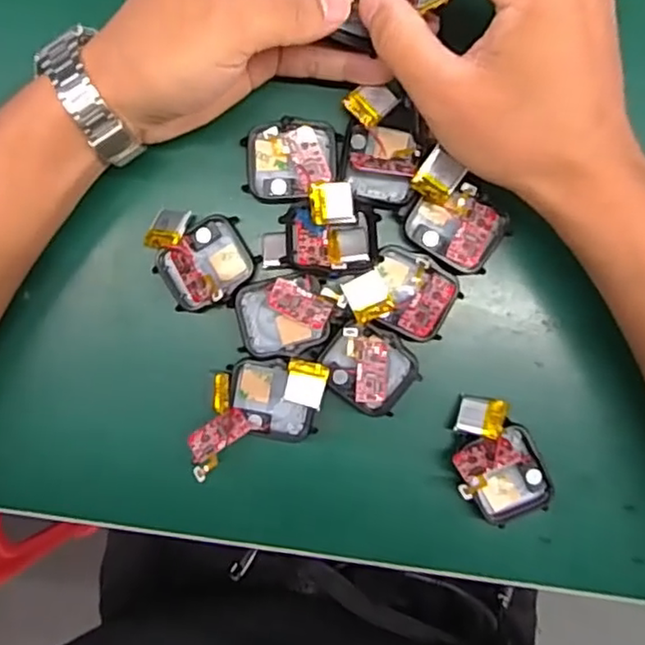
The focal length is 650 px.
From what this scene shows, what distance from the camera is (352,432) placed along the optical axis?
33.1 cm

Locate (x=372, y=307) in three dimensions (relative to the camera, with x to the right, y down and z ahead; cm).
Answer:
(2.4, -0.7, 31.3)

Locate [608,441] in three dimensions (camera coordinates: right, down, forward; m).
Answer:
(0.140, 0.058, 0.331)

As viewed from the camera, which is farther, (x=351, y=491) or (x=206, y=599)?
(x=206, y=599)

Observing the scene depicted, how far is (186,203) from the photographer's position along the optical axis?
12.76 inches

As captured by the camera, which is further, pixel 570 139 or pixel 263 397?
pixel 263 397

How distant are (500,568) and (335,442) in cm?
10.3

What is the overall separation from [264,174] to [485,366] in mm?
145

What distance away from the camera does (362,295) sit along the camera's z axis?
0.312m

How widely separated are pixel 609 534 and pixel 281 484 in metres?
0.164

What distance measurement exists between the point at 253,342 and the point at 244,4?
148 millimetres

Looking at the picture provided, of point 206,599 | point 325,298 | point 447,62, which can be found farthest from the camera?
point 206,599

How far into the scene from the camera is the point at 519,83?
24.9 centimetres

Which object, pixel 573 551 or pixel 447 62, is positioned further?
pixel 573 551

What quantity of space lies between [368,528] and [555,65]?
0.735ft

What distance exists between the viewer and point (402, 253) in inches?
12.55

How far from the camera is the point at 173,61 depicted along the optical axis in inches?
9.75

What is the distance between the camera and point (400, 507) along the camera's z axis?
33.1cm

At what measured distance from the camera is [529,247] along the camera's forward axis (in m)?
0.323

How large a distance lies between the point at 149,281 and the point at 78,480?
107 millimetres

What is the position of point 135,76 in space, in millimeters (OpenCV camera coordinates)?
(-74, -97, 253)

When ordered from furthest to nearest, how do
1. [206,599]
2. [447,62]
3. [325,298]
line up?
[206,599]
[325,298]
[447,62]

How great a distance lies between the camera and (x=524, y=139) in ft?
0.846
